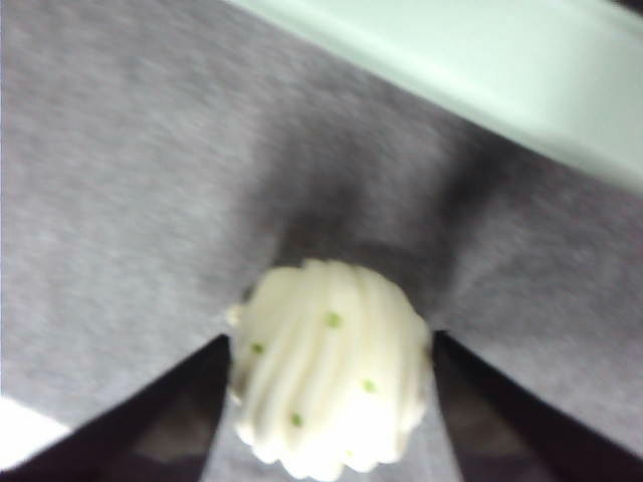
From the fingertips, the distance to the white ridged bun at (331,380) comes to 3 centimetres.
